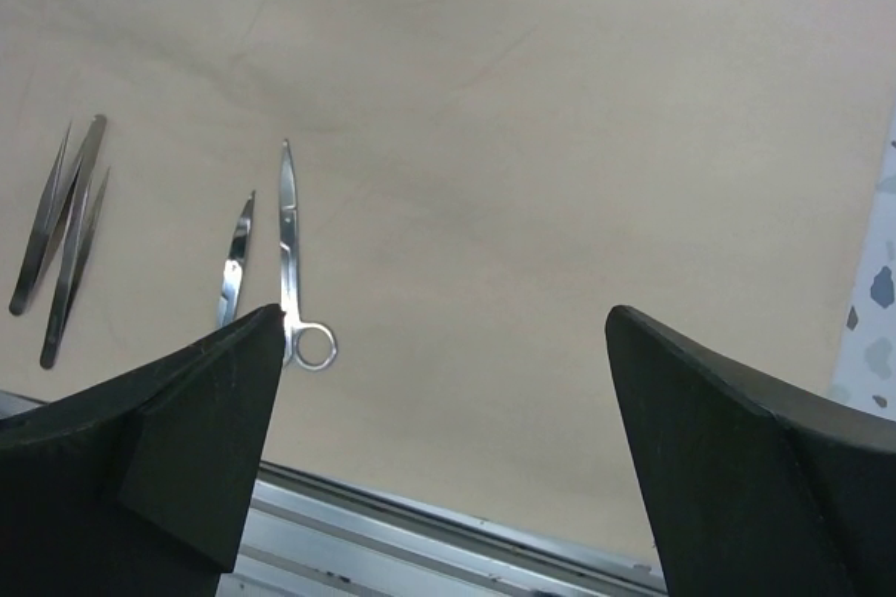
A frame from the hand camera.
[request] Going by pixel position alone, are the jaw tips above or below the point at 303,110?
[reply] below
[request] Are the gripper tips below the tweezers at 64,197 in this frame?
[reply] yes
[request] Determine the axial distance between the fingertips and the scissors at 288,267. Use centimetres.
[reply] 12.9 cm
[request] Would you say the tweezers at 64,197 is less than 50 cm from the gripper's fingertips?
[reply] yes
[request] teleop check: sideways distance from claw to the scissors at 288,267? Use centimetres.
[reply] left by 9.4 cm
